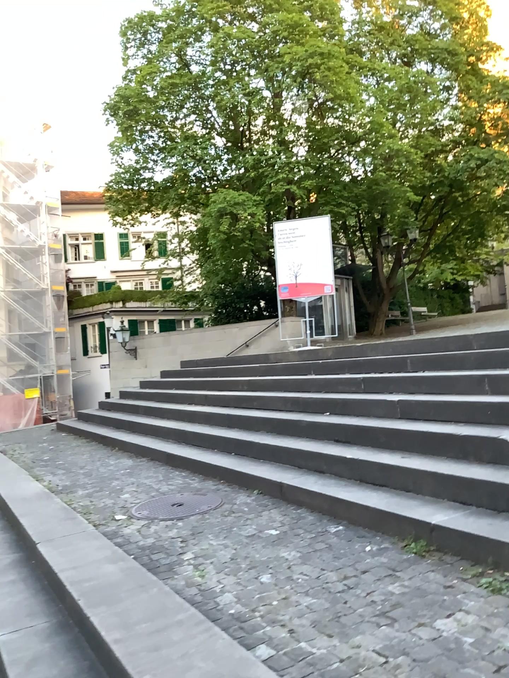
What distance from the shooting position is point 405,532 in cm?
284

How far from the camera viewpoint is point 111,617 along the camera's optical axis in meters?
2.24

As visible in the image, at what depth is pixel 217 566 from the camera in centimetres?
269

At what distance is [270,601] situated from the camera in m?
2.26

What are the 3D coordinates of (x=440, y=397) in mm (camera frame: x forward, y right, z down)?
(4016, 1328, 467)

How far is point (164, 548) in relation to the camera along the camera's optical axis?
3020 mm

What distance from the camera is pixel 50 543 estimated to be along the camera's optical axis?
332 cm

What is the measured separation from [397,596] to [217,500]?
187 centimetres

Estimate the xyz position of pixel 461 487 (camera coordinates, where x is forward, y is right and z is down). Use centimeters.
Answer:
(296, 109, 82)

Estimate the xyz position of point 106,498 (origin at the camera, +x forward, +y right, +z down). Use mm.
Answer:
(4180, -1091, 1232)

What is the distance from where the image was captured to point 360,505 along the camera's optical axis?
3.14 metres

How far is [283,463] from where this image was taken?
429 cm

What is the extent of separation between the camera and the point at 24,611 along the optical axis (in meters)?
2.70

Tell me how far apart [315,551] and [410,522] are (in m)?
0.50

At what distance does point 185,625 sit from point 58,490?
2756mm
